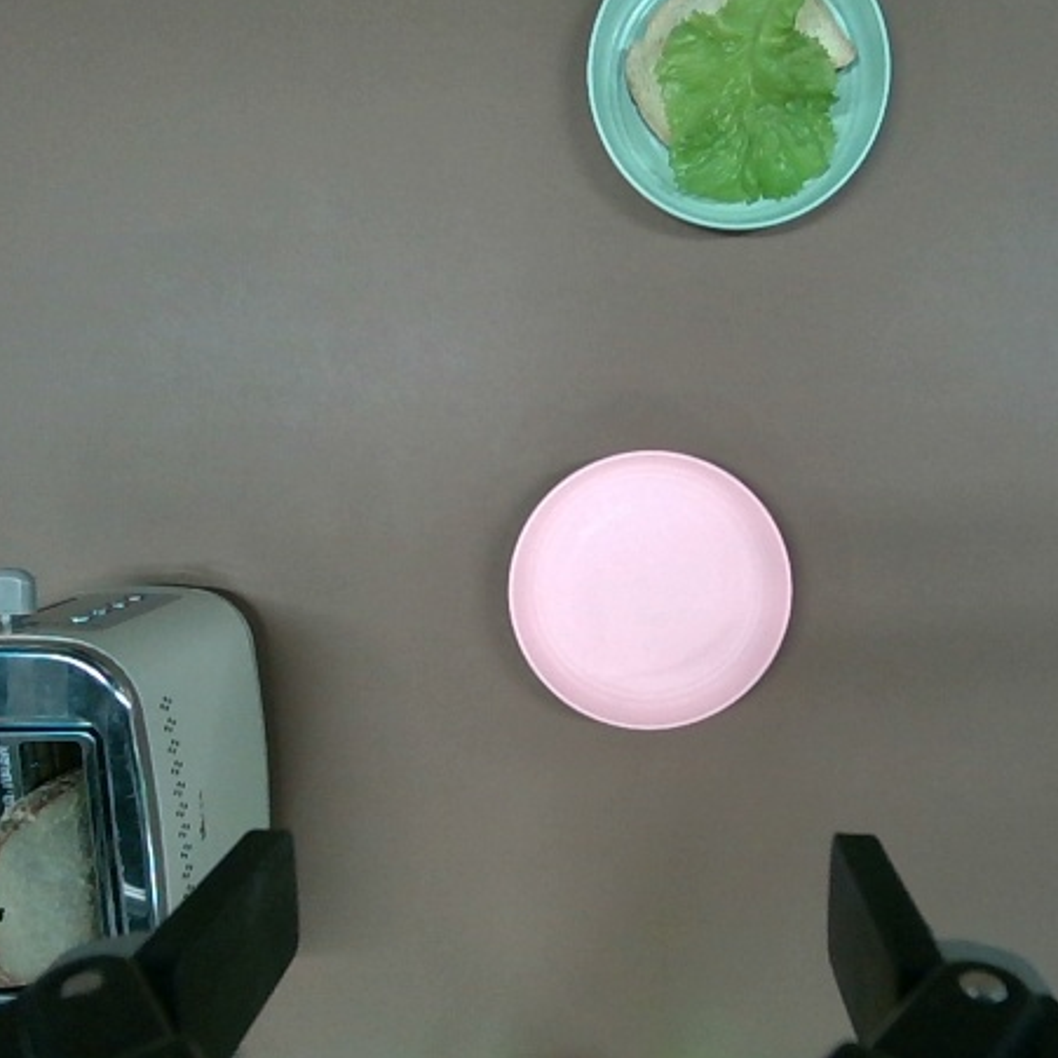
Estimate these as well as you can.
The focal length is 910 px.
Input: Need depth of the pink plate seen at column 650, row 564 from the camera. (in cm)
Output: Roughly 66.0cm
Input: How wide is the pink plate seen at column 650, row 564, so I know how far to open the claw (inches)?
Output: Roughly 7.8in
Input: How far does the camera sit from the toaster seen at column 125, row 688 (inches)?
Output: Roughly 19.7in
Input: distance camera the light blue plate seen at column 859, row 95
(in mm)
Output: Roughly 606mm
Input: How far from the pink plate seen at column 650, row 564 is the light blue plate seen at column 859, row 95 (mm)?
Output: Roughly 349mm
